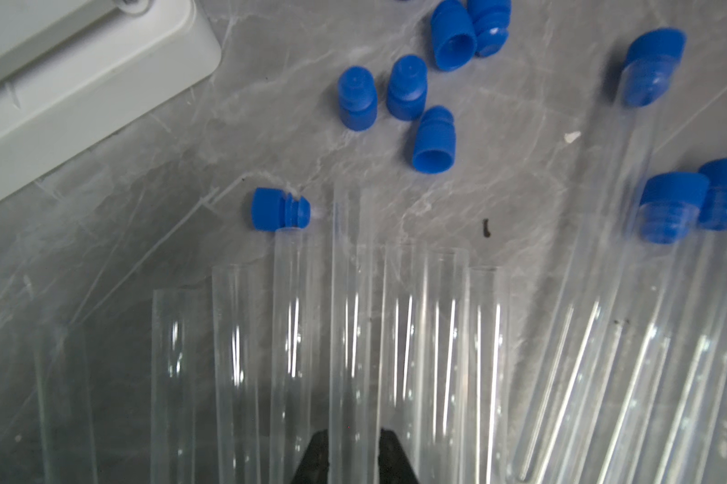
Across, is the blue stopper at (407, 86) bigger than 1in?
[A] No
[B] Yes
A
